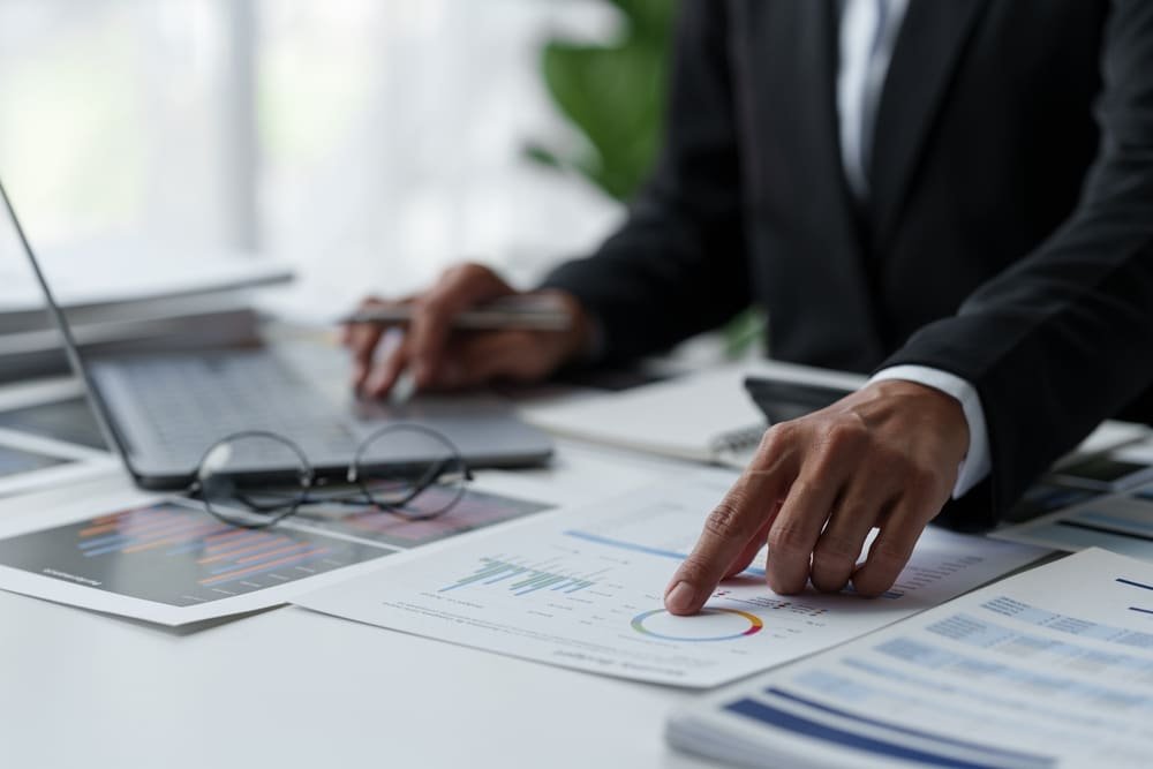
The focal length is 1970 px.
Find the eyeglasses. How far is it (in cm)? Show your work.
Pixel: (296, 484)
Opposite edges: (190, 484), (469, 470)
Size in the image = √((469 − 190)² + (484 − 470)²) = 279 px
Actual size ≈ 13.9 cm
Depth = focal length × actual size ÷ size in the image = 1970 × 13.9 ÷ 279 = 98.1 cm
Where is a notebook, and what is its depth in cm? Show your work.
Pixel: (680, 412)
Opposite edges: (528, 421), (863, 382)
Size in the image = √((863 − 528)² + (421 − 382)²) = 337 px
Actual size ≈ 19.1 cm
Depth = focal length × actual size ÷ size in the image = 1970 × 19.1 ÷ 337 = 111.7 cm
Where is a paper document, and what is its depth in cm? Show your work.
Pixel: (624, 586)
Opposite edges: (301, 597), (1039, 551)
Size in the image = √((1039 − 301)² + (597 − 551)²) = 739 px
Actual size ≈ 31.2 cm
Depth = focal length × actual size ÷ size in the image = 1970 × 31.2 ÷ 739 = 83.2 cm
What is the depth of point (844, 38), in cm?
134.9
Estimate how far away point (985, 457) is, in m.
0.91
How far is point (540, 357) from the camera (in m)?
1.23
